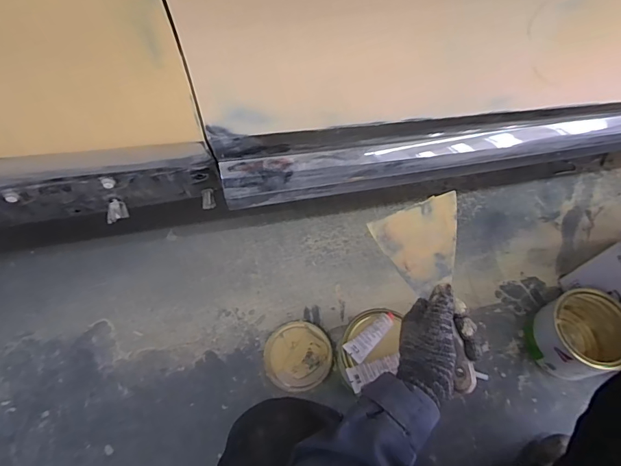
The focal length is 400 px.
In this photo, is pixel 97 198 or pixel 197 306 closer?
pixel 97 198

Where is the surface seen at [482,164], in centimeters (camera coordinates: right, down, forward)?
(28.5, -11.3, 66.5)

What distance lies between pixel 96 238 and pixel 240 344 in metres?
0.471

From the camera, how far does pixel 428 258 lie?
482 millimetres

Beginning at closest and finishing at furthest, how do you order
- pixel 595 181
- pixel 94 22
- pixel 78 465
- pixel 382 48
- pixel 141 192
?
1. pixel 94 22
2. pixel 382 48
3. pixel 141 192
4. pixel 78 465
5. pixel 595 181

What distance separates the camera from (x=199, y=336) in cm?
91.2

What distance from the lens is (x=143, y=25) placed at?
344 millimetres

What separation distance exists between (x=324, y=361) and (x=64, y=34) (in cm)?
73.3

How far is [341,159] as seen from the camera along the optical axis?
58.4cm

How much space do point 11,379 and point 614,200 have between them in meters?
1.512

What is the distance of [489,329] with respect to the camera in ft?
2.996

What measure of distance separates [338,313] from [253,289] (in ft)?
0.685

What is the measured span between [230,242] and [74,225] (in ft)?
1.290

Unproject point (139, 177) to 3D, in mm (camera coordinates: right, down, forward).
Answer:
(-244, -80, 574)

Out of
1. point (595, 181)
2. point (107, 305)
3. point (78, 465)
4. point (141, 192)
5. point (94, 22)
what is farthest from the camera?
point (595, 181)

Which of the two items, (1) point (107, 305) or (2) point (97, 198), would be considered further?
(1) point (107, 305)

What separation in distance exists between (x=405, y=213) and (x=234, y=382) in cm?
56.8

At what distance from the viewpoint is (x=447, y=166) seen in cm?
64.7

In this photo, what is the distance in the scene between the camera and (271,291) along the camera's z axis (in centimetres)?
95.9

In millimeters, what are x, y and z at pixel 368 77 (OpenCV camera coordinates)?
(64, -171, 443)

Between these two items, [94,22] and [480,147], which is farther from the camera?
[480,147]

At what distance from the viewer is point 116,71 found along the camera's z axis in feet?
1.253

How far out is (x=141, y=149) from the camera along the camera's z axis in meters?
0.476
